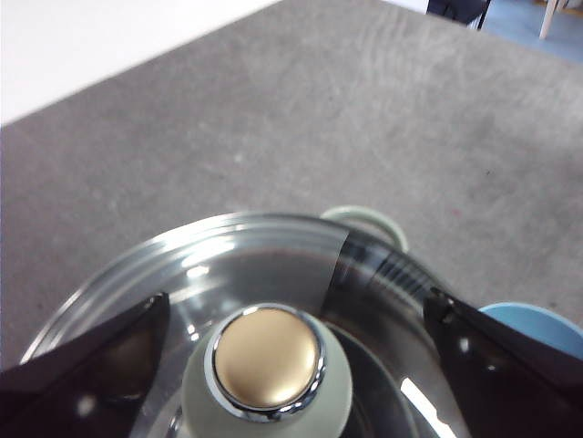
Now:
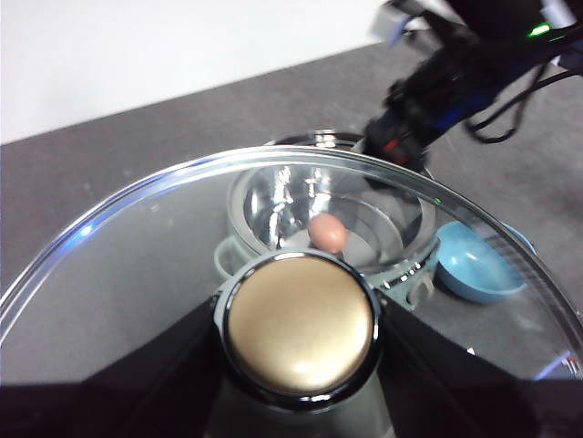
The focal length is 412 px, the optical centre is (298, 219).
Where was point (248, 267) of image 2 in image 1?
moved
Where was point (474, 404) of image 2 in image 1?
on the gripper
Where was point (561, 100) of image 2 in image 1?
[486, 68]
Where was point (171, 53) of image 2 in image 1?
out of view
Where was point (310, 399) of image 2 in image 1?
moved
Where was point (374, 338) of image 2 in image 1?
on the gripper
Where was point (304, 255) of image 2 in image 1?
moved
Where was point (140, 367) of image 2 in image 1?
on the gripper
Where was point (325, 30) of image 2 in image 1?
[162, 13]
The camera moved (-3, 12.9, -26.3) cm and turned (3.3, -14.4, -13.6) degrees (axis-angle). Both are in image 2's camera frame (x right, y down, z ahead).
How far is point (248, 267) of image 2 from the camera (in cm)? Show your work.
Match in image 1: it moved, so can't triangulate
Estimated depth ≈ 10.9 cm
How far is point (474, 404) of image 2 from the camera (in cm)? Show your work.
Match in image 1: it moves with the camera, so can't triangulate
Estimated depth ≈ 6.8 cm
